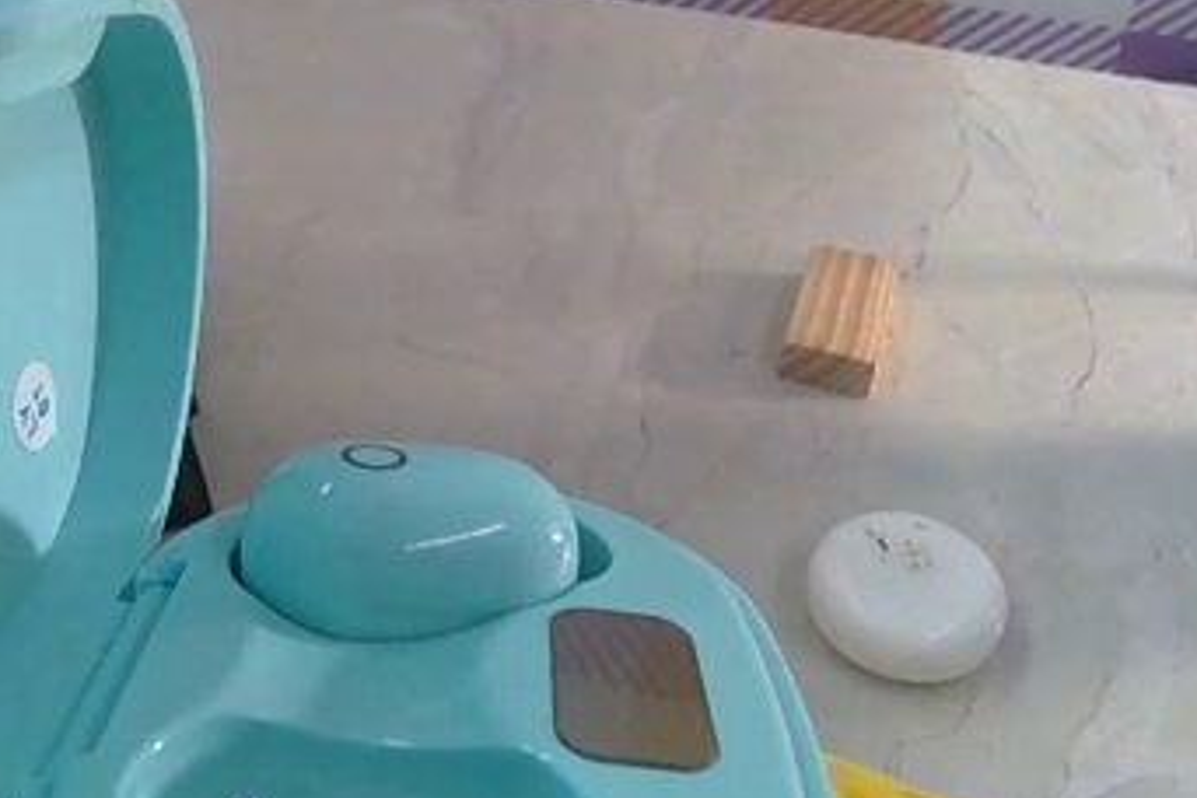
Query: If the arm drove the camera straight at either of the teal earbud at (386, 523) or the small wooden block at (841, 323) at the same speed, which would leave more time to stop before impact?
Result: The small wooden block.
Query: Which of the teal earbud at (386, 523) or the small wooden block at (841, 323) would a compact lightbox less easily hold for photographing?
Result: The small wooden block.
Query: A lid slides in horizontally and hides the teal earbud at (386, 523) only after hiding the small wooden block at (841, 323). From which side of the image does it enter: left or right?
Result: Right.
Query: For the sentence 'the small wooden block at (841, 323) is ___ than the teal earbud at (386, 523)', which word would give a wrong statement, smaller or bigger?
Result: Smaller.
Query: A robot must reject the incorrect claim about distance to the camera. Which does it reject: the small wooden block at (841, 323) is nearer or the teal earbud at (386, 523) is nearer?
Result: The small wooden block is nearer.
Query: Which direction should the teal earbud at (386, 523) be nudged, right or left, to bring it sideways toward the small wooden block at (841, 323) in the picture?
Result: Right.
